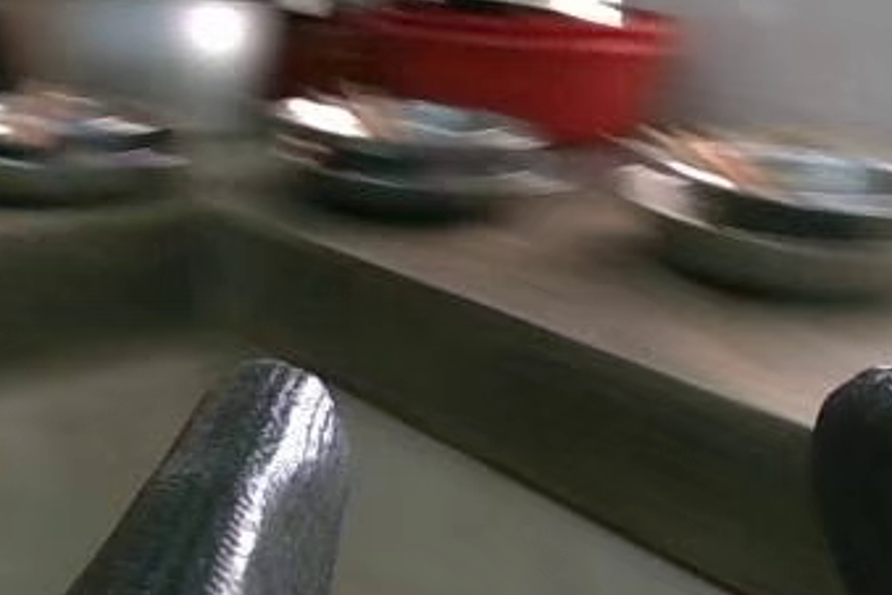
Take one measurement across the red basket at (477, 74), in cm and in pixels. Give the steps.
Real size ~ 24.5 cm
Edge pixels: (376, 73), (661, 77)
Size in pixels = sqrt((661 - 376)**2 + (77 - 73)**2) = 285 px
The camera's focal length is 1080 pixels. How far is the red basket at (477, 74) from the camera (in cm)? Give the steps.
Depth = focal length * real size / size in pixels = 1080 * 24.5 / 285 = 92.8 cm
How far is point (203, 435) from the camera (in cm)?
8.3
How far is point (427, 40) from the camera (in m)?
0.881
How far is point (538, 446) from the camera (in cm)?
49.7
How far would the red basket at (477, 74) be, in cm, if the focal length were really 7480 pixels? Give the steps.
Depth = focal length * real size / size in pixels = 7480 * 24.5 / 285 = 643.0 cm
